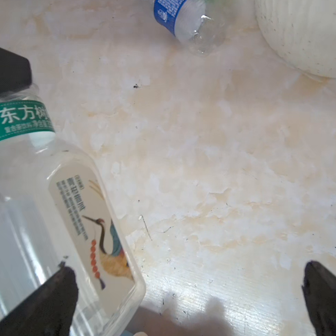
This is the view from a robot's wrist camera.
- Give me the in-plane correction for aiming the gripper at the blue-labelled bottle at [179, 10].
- Move 0.8 cm to the left and 9.4 cm up.
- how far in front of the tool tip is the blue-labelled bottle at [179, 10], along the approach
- Still 26.1 cm.
